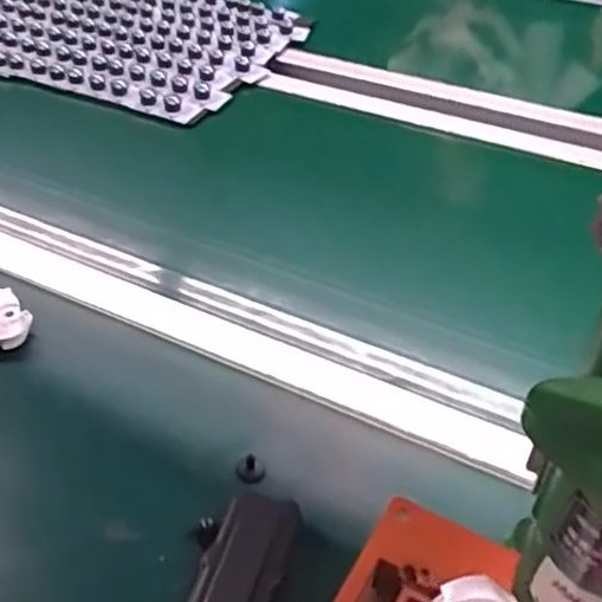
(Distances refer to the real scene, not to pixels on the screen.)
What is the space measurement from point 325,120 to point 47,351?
0.481m

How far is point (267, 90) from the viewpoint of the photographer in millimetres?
921

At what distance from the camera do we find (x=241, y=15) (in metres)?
1.015

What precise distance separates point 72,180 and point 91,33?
22.0 cm

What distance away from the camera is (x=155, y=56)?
3.055ft

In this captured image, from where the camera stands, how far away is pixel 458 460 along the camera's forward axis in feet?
1.767

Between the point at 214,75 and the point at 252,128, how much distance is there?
0.091 metres

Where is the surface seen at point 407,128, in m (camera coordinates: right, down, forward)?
(0.135, -0.220, 0.945)

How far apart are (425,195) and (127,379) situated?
587 mm

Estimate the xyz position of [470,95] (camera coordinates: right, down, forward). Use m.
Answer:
(0.217, -0.264, 0.957)

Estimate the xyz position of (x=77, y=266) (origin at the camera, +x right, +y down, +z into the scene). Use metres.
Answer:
(-0.204, -0.031, 0.671)

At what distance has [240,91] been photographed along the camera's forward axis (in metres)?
0.911

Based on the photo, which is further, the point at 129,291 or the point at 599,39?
the point at 599,39

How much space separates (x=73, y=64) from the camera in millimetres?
915

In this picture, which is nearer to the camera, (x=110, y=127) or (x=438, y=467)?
(x=438, y=467)

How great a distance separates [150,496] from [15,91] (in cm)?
61.9

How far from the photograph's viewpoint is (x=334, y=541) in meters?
0.492

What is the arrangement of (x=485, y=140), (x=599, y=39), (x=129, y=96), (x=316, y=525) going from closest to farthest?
(x=316, y=525)
(x=129, y=96)
(x=485, y=140)
(x=599, y=39)

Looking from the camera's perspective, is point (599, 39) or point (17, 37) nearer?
point (17, 37)

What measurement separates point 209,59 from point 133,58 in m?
0.100

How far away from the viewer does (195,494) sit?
0.517 meters

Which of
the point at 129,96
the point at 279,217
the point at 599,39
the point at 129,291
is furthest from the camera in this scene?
the point at 599,39

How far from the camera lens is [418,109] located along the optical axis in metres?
0.943
